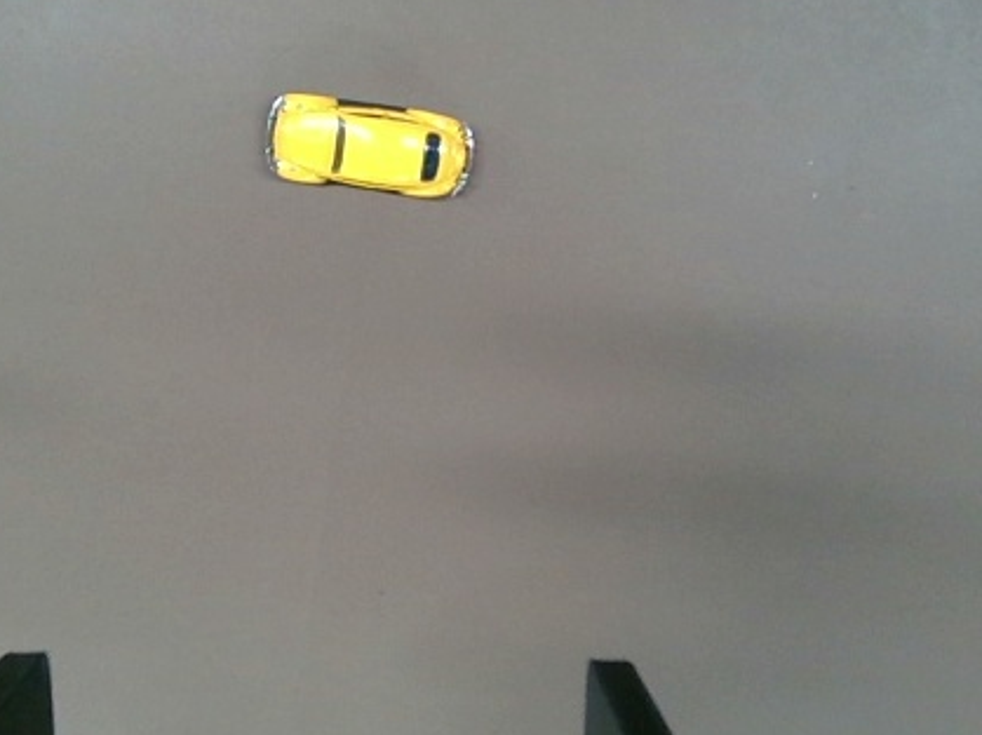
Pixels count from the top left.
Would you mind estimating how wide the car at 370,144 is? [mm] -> 45
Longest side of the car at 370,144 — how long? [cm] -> 11.1
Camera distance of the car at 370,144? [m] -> 0.480
